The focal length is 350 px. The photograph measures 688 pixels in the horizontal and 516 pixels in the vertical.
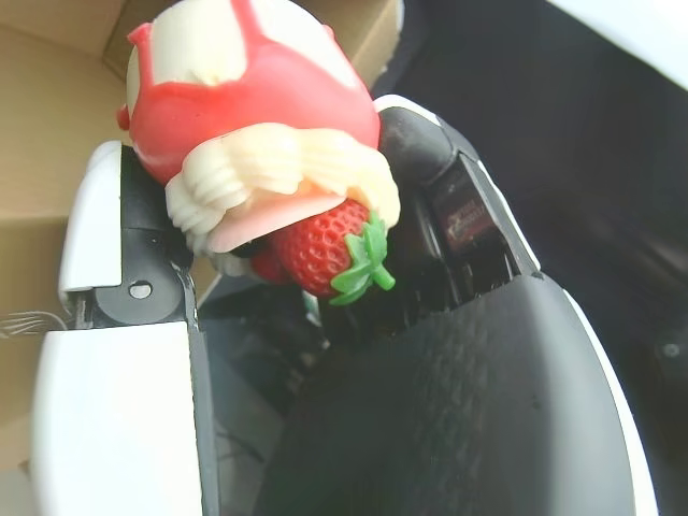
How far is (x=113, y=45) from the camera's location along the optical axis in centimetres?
23.3

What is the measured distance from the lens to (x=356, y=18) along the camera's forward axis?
18.7 centimetres
